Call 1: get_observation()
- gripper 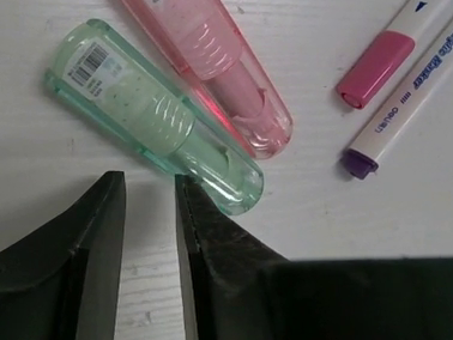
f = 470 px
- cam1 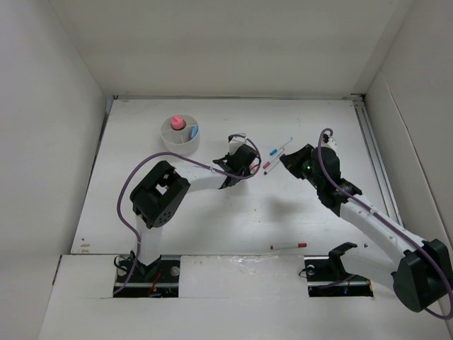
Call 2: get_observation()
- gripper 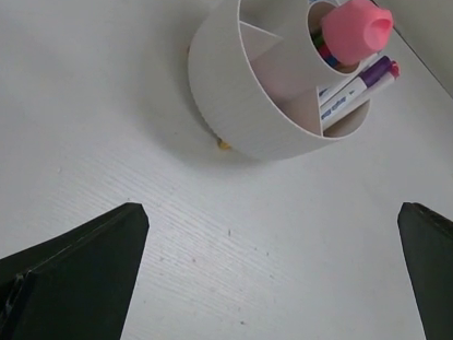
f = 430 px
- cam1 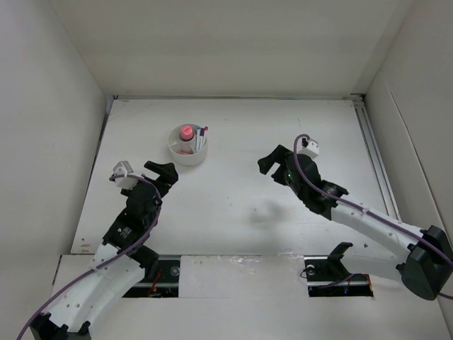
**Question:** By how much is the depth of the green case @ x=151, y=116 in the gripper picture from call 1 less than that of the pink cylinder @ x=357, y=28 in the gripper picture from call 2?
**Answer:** 13.9 cm

